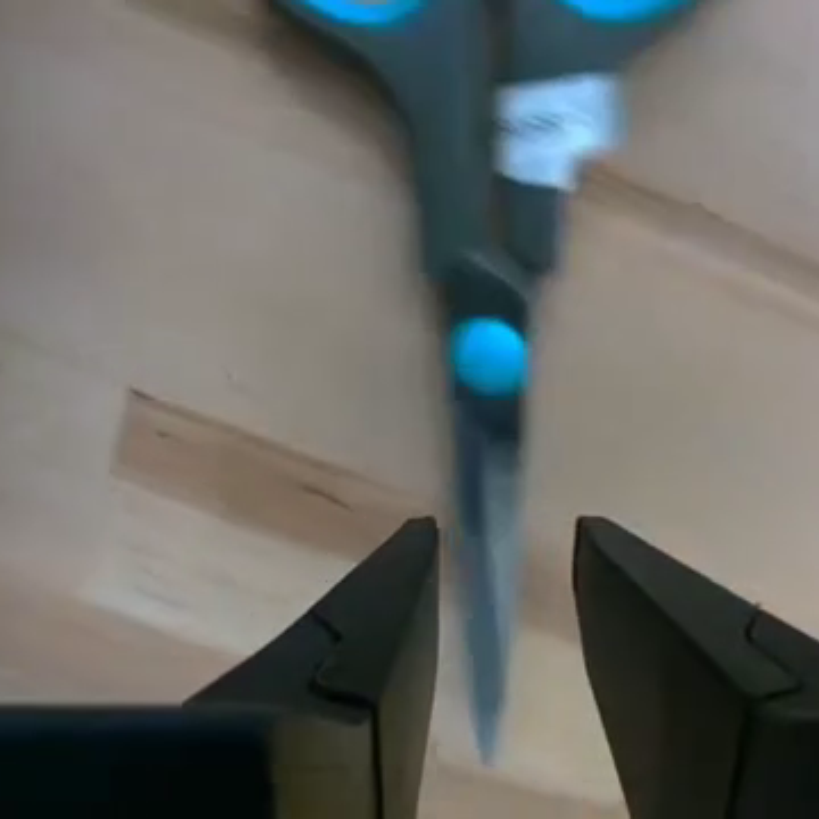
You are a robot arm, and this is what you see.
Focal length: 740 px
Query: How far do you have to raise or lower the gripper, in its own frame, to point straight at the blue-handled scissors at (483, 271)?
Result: 3.9 cm up.
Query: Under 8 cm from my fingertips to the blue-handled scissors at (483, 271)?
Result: Yes.
